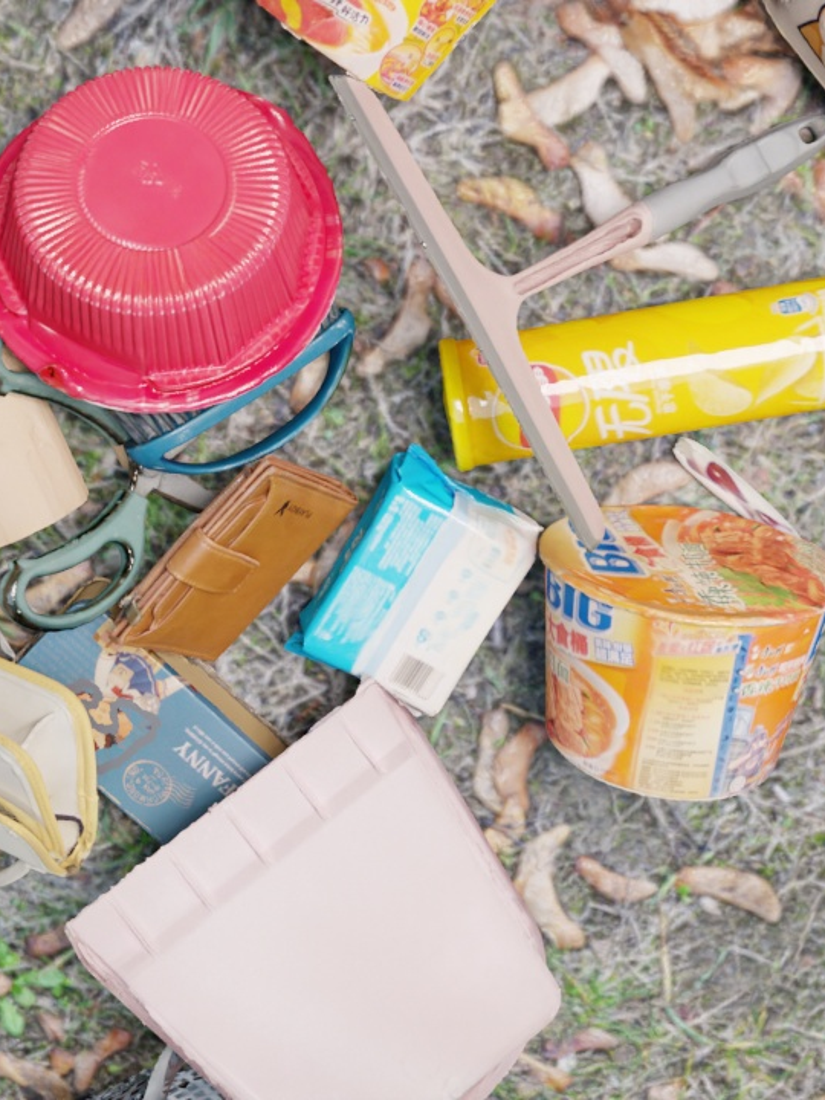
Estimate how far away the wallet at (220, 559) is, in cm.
76.7
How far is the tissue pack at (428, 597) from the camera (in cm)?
77.9
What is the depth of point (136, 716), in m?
0.794
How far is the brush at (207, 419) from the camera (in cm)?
75.0
